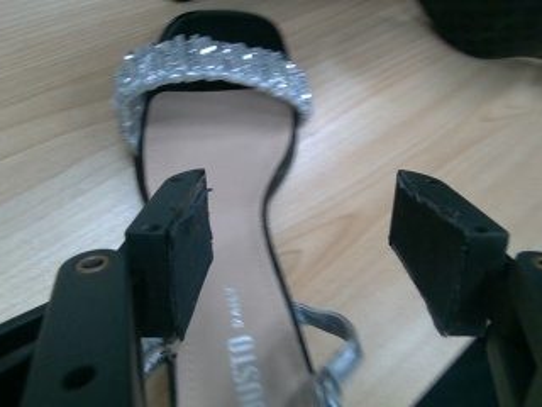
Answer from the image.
Question: What's the camera depth reading for the spot at pixel 21,121 (mm)?
Answer: 180 mm

Question: Check the photo: how much farther is the spot at pixel 481,75 than the silver strap at 210,72 (mm)?
Answer: 105 mm

Question: From the camera's viewpoint, is the spot at pixel 71,238 closer in than the spot at pixel 342,80? Yes or no?
Answer: yes

Question: How far is the spot at pixel 475,156 from me, looking through this camera (mm)?
Answer: 255 mm

Question: Distance, the spot at pixel 342,80 to the silver strap at 210,72 (mm)?
Answer: 102 mm

Question: How far away from the viewer does the spot at pixel 371,161 sit (mm)?
Answer: 229 mm

